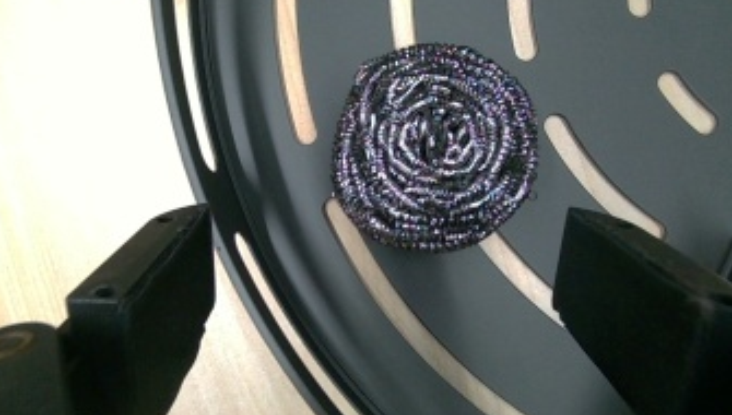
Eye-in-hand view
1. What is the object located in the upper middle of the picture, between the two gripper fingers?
It is a round metal scourer.
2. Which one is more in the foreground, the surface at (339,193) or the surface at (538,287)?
the surface at (339,193)
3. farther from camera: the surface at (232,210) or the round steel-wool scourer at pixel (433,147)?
the surface at (232,210)
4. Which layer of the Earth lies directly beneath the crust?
The mantle lies directly beneath the Earth's crust.
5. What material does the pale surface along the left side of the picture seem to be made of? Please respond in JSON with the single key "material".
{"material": "wood"}
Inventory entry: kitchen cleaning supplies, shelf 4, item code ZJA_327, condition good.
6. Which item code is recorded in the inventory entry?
ZJA_327
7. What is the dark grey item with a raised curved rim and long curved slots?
It appears to be a slotted tray.
